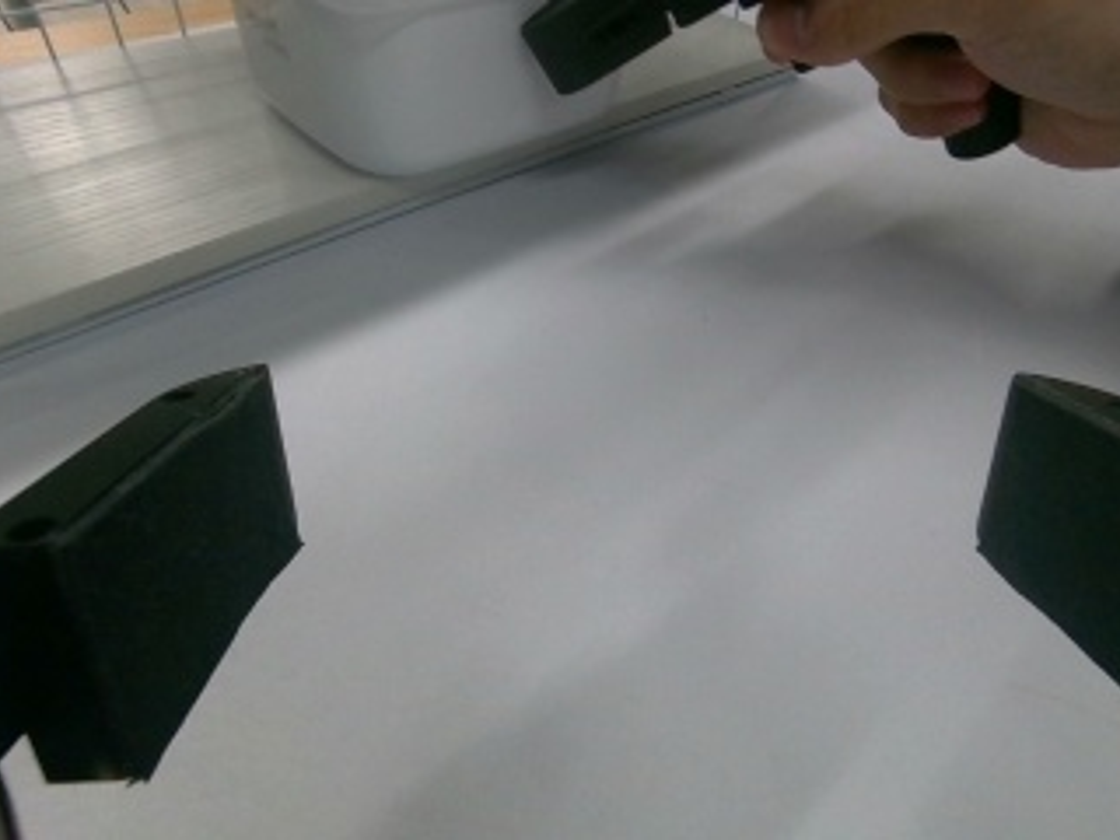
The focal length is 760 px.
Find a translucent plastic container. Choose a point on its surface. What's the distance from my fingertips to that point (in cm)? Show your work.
Where the fingertips would meet: at (652, 434), depth ≈ 11.2 cm
Translucent plastic container: at (407, 78), depth ≈ 23.1 cm
Forward = object depth - fingertip depth = 23.1 - 11.2 = 11.9 cm
Right of the fingertips ≈ -6.4 cm
Down from the fingertips ≈ -10.6 cm
Distance = √(forward² + right² + down²) = √(11.9² + (-6.4)² + (-10.6)²) = 17.2 cm
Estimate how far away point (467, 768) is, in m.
0.140
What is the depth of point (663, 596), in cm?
16.9
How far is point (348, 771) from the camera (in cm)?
13.8
